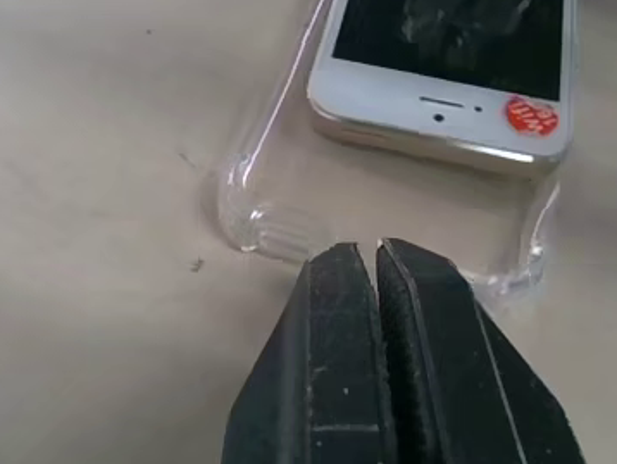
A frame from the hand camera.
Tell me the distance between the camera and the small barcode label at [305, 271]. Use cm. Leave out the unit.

No small barcode label in this image.

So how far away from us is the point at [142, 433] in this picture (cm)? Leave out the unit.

10.0

